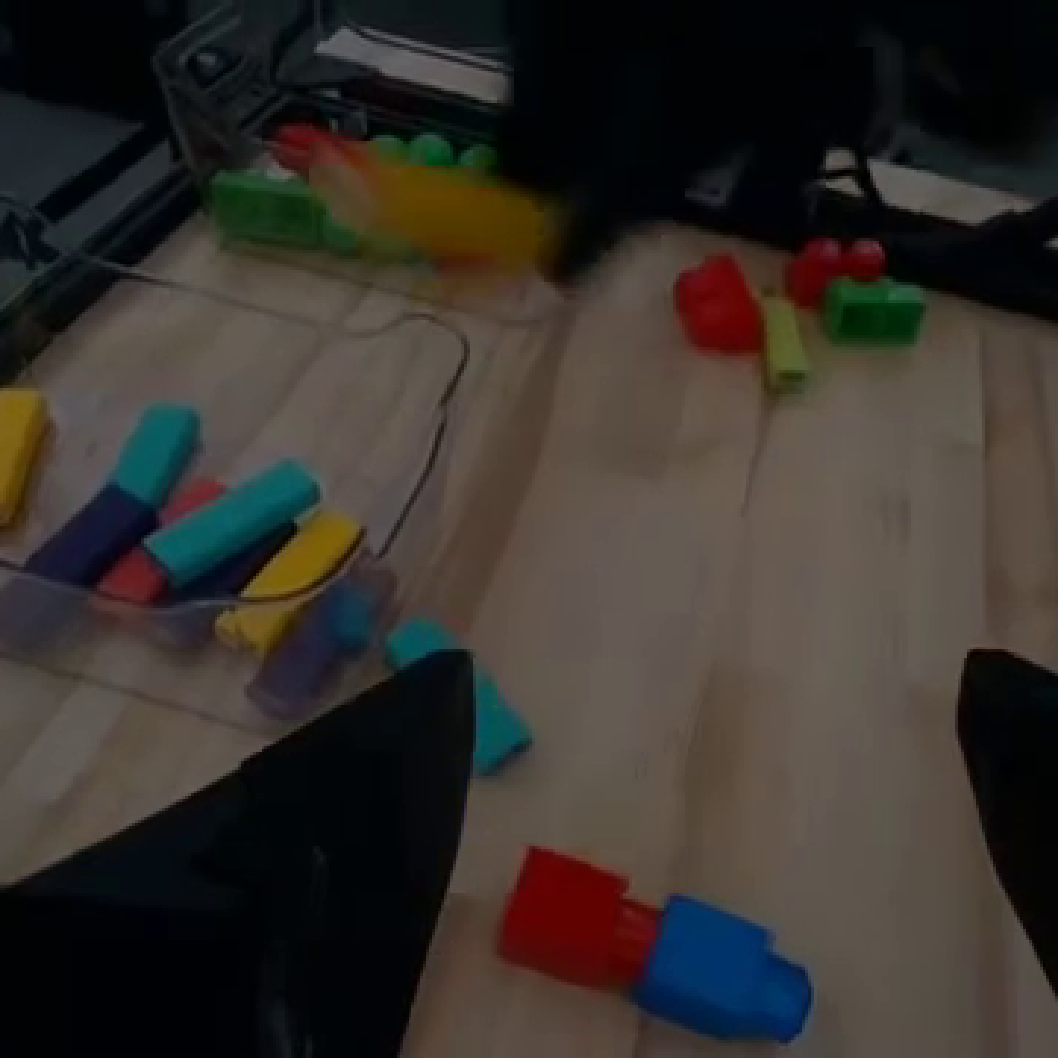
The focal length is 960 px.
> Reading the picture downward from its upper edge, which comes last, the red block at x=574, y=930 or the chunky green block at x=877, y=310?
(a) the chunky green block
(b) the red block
(b) the red block
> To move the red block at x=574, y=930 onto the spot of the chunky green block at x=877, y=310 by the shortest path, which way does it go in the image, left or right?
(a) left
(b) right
(b) right
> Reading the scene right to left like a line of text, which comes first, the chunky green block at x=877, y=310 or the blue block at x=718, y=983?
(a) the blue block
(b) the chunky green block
(b) the chunky green block
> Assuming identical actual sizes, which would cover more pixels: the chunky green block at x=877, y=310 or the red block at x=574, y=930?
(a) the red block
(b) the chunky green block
(a) the red block
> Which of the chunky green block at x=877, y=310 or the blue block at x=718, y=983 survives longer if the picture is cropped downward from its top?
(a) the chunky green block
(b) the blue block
(b) the blue block
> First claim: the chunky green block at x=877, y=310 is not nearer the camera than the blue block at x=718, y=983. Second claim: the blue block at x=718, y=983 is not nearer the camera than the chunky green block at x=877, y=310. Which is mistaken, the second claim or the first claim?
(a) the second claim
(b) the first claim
(a) the second claim
